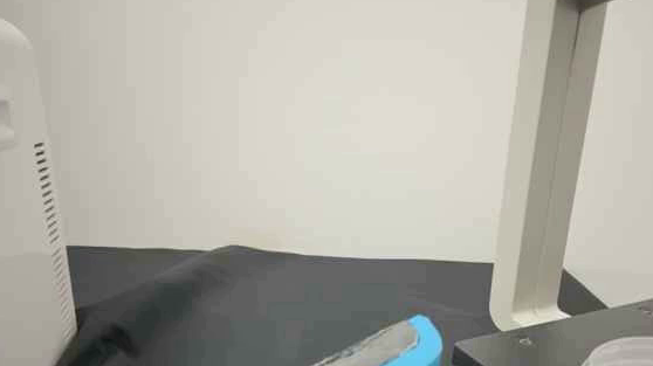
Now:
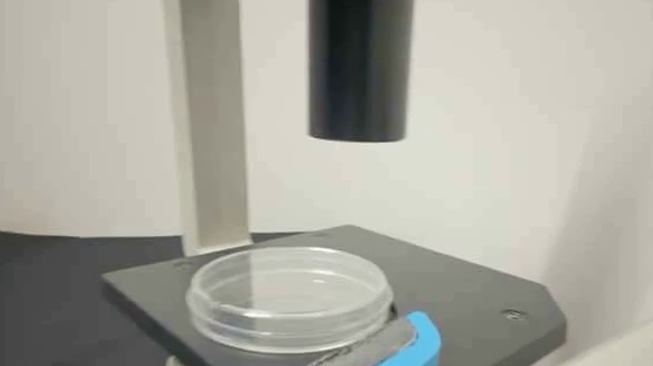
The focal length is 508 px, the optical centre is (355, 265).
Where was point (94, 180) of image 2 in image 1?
[325, 205]
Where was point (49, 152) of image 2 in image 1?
[293, 178]
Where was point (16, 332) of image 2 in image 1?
[279, 350]
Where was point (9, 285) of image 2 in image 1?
[263, 300]
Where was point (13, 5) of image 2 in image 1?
[284, 45]
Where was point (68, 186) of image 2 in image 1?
[303, 209]
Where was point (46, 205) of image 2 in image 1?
[282, 224]
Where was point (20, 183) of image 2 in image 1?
[265, 203]
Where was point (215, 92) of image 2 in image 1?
[553, 157]
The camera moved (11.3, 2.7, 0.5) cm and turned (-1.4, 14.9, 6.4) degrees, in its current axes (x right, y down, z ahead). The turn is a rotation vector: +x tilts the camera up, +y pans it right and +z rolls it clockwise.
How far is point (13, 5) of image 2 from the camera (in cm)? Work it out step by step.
Match in image 1: (284, 45)
Lens distortion: small
Corrected for the turn = (284, 45) rotated by (1.4, -14.9, -6.4) degrees = (111, 29)
Parallax in x = 111 - 13 = 98 px
Pixels from centre = 111 - 355 = -244 px
Depth = (focal length * move right - pixels from centre * move ahead) / parallax = (508 * 11.3 - (-244) * 0.5) / 98 = (5740.4 - (-122)) / 98 = 5862.4 / 98 = 59.8 cm
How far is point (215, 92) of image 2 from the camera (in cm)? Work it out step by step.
Match in image 1: (553, 157)
Lens distortion: small
Corrected for the turn = (553, 157) rotated by (1.4, -14.9, -6.4) degrees = (400, 138)
Parallax in x = 400 - 215 = 185 px
Pixels from centre = 400 - 355 = 45 px
Depth = (focal length * move right - pixels from centre * move ahead) / parallax = (508 * 11.3 - 45 * 0.5) / 185 = (5740.4 - 22.5) / 185 = 5717.9 / 185 = 30.9 cm
